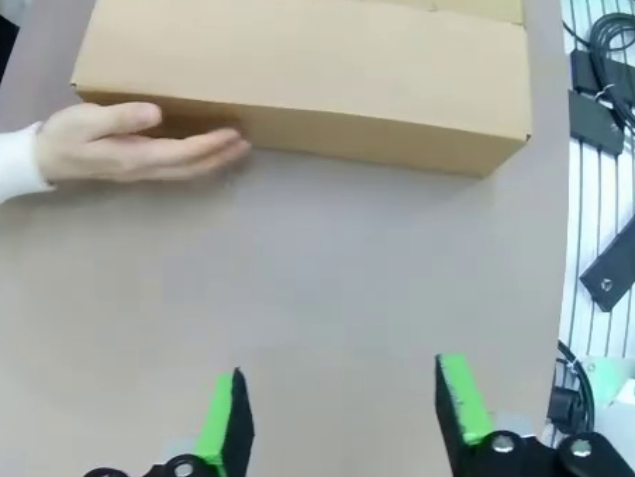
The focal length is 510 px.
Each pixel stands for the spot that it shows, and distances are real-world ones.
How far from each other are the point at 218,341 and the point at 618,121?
58.3 centimetres

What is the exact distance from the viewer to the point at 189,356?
42.9cm

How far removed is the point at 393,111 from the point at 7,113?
0.396 meters

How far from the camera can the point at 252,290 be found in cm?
43.8

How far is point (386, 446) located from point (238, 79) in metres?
0.326

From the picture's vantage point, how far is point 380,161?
445 millimetres

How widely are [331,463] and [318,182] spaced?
0.817 ft

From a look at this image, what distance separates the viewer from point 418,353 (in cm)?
43.1

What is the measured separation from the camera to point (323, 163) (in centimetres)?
45.3

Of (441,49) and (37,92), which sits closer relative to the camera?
(441,49)

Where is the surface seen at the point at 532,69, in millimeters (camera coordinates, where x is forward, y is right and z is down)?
(470, 221, -171)

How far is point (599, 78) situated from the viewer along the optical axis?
2.001 ft

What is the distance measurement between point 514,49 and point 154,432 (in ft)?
1.455

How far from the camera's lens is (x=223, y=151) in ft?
1.304

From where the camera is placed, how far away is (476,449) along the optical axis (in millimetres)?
99

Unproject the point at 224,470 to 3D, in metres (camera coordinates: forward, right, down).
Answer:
(0.103, -0.020, 0.051)

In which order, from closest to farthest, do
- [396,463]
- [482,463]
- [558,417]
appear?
[482,463], [396,463], [558,417]

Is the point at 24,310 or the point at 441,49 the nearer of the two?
the point at 441,49

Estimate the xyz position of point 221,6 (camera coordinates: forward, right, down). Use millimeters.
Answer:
(362, -72, -179)

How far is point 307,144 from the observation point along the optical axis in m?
0.424

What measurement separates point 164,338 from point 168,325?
0.040 ft

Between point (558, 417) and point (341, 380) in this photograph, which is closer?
point (341, 380)

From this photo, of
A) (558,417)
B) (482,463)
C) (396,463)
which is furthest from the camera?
(558,417)
